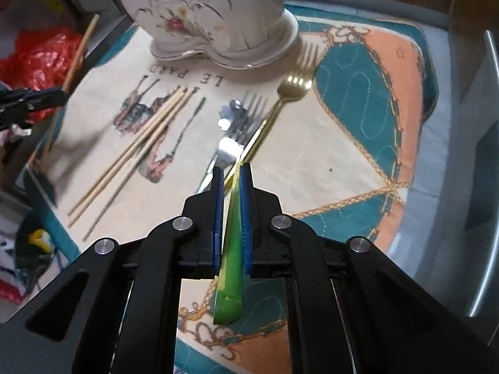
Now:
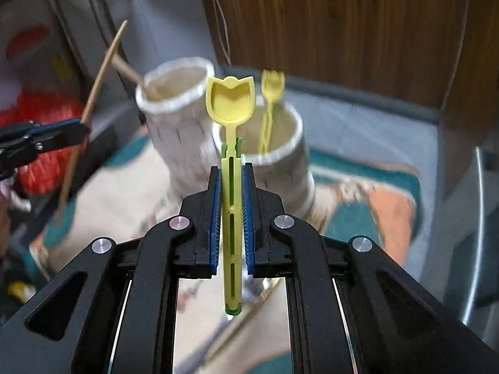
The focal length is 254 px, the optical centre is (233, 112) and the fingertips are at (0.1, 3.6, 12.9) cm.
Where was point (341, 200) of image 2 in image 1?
[332, 42]
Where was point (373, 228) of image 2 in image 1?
[374, 69]
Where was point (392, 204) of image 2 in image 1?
[393, 46]
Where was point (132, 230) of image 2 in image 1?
[115, 109]
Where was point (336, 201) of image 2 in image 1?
[326, 43]
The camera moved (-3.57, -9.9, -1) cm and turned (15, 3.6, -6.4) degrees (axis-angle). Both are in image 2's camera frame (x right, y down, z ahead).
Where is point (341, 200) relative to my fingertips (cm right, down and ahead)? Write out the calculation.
Same point in image 1: (332, 42)
Lens distortion: too large to triangulate
Estimated depth ~ 26.7 cm
Right of the camera ~ 12.8 cm
Down from the camera ~ 10.4 cm
From the fingertips = (right, down, depth) - fingertips = (12.8, 10.4, 26.7) - (0.1, 3.6, 12.9) = (12.7, 6.8, 13.8) cm
Between the fingers? no
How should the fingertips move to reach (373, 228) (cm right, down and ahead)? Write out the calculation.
Same point in image 1: (374, 69)
Lens distortion: too large to triangulate
Estimated depth ~ 22.7 cm
Right of the camera ~ 15.5 cm
Down from the camera ~ 12.8 cm
From the fingertips = (right, down, depth) - fingertips = (15.5, 12.8, 22.7) - (0.1, 3.6, 12.9) = (15.4, 9.2, 9.8) cm
Between the fingers? no
